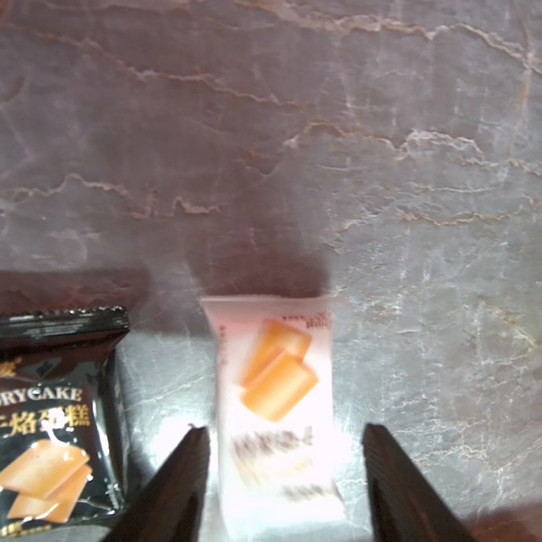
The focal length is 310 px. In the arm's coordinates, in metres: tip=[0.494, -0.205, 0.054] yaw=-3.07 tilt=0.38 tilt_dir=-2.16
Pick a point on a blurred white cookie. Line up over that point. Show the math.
Blurred white cookie: at (278, 413)
Spot straight below the gripper: (273, 401)
Gap right in the picture: about 0.003 m
Gap up in the picture: about -0.004 m
Picture right, in the arm's axes = (cos(yaw), sin(yaw)) = (cos(-3.07), sin(-3.07)) = (-0.997, -0.072)
Picture up, in the arm's axes = (-sin(yaw), cos(yaw)) = (0.072, -0.997)
Move = gap right * picture right + gap up * picture up = 0.003 * (-0.997, -0.072) + (-0.004) * (0.072, -0.997) = (-0.003, 0.004) m
Target = tip + move = (0.494, -0.205) + (-0.003, 0.004) = (0.491, -0.201) m
Distance to move = sqrt((-0.003)^2 + 0.004^2) = 0.005 m
Lined up to begin with (within 0.02 m)? 0.005 < 0.02, so yes
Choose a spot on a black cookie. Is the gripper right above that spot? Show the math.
Black cookie: at (40, 422)
Spot straight below the gripper: (273, 401)
Gap right in the picture: about -0.077 m
Gap up in the picture: about 0.004 m
Picture right, in the arm's axes = (cos(yaw), sin(yaw)) = (cos(-3.07), sin(-3.07)) = (-0.997, -0.072)
Picture up, in the arm's axes = (-sin(yaw), cos(yaw)) = (0.072, -0.997)
Move = gap right * picture right + gap up * picture up = -0.077 * (-0.997, -0.072) + 0.004 * (0.072, -0.997) = (0.077, 0.002) m
Target = tip + move = (0.494, -0.205) + (0.077, 0.002) = (0.571, -0.203) m
Distance to move = sqrt(0.077^2 + 0.002^2) = 0.077 m
Lined up (within 0.02 m)? 0.077 >= 0.02, so no
